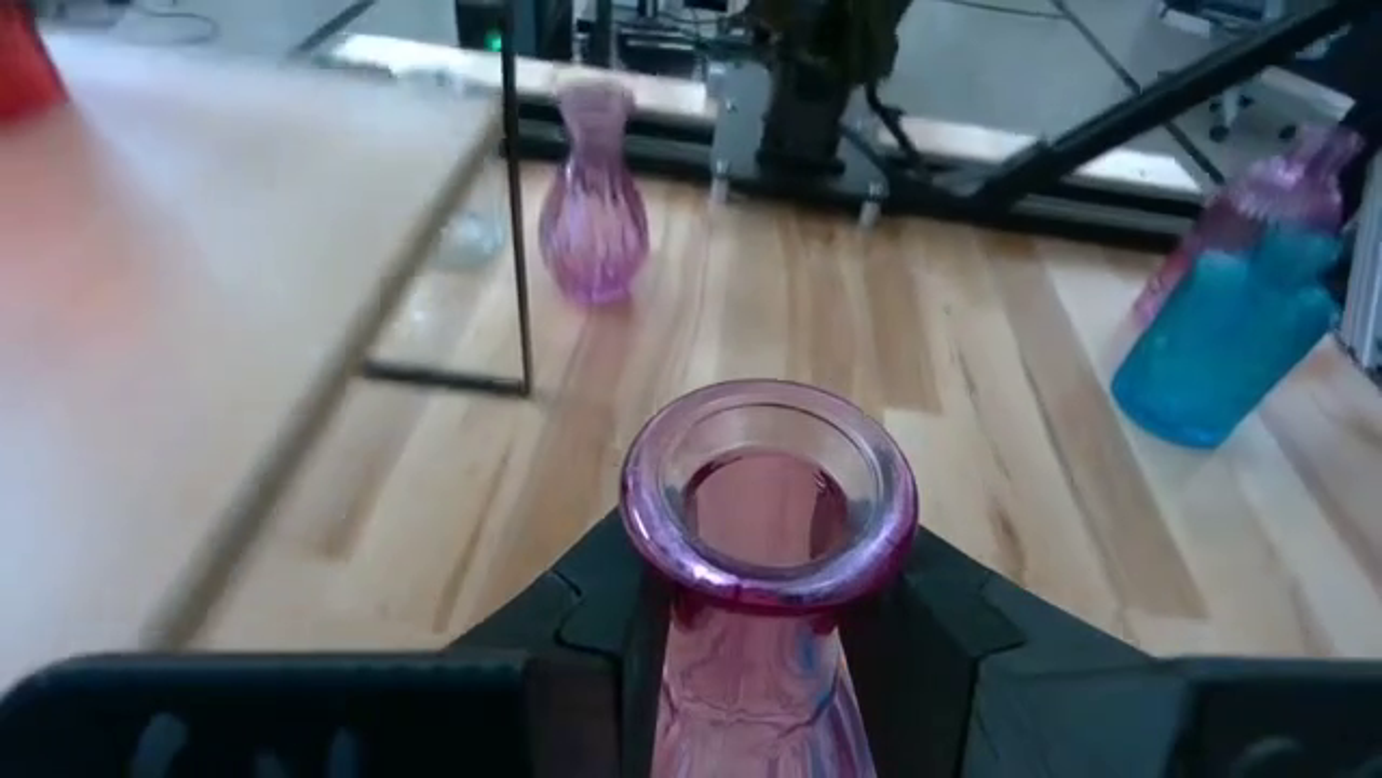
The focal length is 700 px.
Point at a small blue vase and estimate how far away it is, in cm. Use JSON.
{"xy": [1249, 312], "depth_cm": 33.2}
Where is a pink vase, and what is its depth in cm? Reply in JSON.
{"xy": [592, 225], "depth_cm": 36.9}
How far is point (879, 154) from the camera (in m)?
0.52
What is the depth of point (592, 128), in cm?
34.3
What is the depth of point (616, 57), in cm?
236.8
